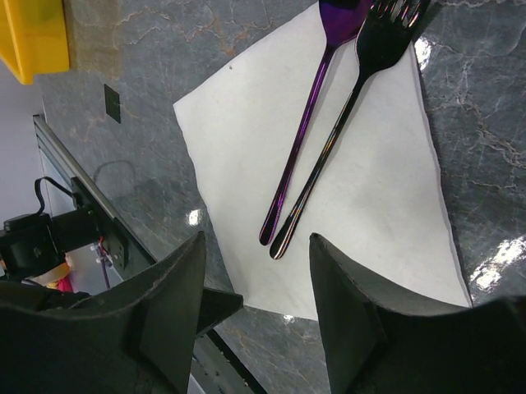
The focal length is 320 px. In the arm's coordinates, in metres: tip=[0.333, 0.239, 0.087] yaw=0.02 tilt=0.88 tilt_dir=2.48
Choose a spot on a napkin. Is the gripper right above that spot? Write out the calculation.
Napkin: at (375, 204)
Where the gripper would land: (338, 200)
Error right in the picture ≈ 0.023 m
Error up in the picture ≈ 0.004 m
Picture right, in the arm's axes = (cos(yaw), sin(yaw)) = (cos(0.02), sin(0.02)) = (1.000, 0.020)
Picture up, in the arm's axes = (-sin(yaw), cos(yaw)) = (-0.020, 1.000)
Move = error right × picture right + error up × picture up = 0.023 × (1.000, 0.020) + 0.004 × (-0.020, 1.000) = (0.023, 0.004) m
Target = tip + move = (0.333, 0.239) + (0.023, 0.004) = (0.356, 0.243) m
Distance to move = √(0.023² + 0.004²) = 0.023 m
Lined up (within 0.02 m)? 0.023 ≥ 0.02, so no
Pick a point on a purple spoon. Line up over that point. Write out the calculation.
Purple spoon: at (342, 16)
Where the gripper would land: (338, 200)
Error right in the picture ≈ 0.003 m
Error up in the picture ≈ 0.099 m
Picture right, in the arm's axes = (cos(yaw), sin(yaw)) = (cos(0.02), sin(0.02)) = (1.000, 0.020)
Picture up, in the arm's axes = (-sin(yaw), cos(yaw)) = (-0.020, 1.000)
Move = error right × picture right + error up × picture up = 0.003 × (1.000, 0.020) + 0.099 × (-0.020, 1.000) = (0.001, 0.099) m
Target = tip + move = (0.333, 0.239) + (0.001, 0.099) = (0.334, 0.338) m
Distance to move = √(0.001² + 0.099²) = 0.099 m
Lined up before the move (within 0.02 m)? 0.099 ≥ 0.02, so no
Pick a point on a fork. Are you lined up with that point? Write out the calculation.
Fork: at (386, 33)
Where the gripper would land: (338, 200)
Error right in the picture ≈ 0.022 m
Error up in the picture ≈ 0.092 m
Picture right, in the arm's axes = (cos(yaw), sin(yaw)) = (cos(0.02), sin(0.02)) = (1.000, 0.020)
Picture up, in the arm's axes = (-sin(yaw), cos(yaw)) = (-0.020, 1.000)
Move = error right × picture right + error up × picture up = 0.022 × (1.000, 0.020) + 0.092 × (-0.020, 1.000) = (0.020, 0.092) m
Target = tip + move = (0.333, 0.239) + (0.020, 0.092) = (0.353, 0.331) m
Distance to move = √(0.020² + 0.092²) = 0.094 m
Lined up (within 0.02 m)? 0.094 ≥ 0.02, so no
